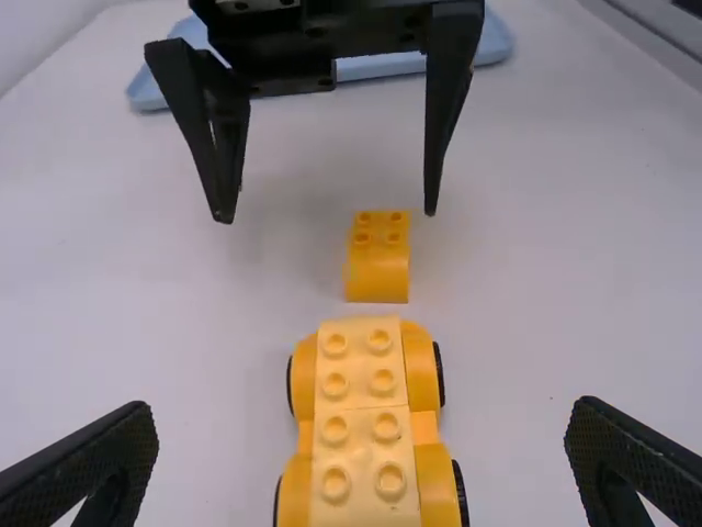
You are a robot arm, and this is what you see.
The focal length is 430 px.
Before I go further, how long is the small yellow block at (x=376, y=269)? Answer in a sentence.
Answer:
It's 0.050 metres long.
